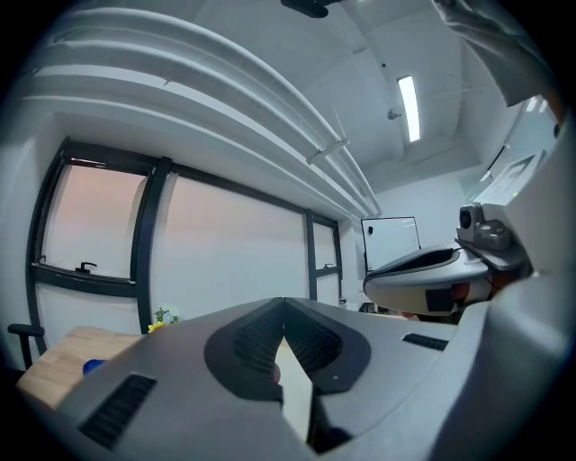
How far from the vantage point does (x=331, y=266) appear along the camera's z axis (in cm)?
212.8

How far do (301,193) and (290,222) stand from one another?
1.325ft

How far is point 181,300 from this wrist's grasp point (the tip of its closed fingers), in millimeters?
1027

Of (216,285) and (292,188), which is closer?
(216,285)

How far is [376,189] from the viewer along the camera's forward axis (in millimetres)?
2864

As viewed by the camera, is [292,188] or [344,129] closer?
[292,188]

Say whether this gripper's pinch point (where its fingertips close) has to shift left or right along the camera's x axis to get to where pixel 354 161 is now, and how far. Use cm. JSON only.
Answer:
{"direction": "right", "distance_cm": 69.7}

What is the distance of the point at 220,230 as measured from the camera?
103.3cm

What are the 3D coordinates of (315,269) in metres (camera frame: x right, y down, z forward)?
(0.402, 0.503, 1.716)

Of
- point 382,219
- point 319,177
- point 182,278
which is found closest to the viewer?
point 182,278

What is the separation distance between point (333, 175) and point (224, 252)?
136.3 cm

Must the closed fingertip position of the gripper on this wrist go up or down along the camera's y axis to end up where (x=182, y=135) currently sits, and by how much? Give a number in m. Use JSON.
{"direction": "up", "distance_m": 0.638}

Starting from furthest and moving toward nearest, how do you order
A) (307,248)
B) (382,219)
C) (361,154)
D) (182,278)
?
(361,154) → (382,219) → (307,248) → (182,278)

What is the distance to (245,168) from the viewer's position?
3.200 ft

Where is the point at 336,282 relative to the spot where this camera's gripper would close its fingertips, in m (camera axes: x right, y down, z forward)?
(0.873, 0.821, 2.051)

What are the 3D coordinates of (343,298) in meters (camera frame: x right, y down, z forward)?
(0.599, 0.688, 1.241)

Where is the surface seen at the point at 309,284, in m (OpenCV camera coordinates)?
(0.316, 0.696, 1.672)

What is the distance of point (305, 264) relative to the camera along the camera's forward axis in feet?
5.619

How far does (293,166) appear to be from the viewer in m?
1.289

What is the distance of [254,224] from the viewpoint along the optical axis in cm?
128.0

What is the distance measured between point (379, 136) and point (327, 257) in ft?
8.269

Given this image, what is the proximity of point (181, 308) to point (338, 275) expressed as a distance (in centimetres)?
228.9

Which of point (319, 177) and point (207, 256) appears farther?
point (319, 177)

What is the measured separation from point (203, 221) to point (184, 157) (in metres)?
0.494

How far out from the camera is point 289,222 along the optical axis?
163.6 cm

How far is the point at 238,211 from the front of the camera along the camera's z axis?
118.4 centimetres

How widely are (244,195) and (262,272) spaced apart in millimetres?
752
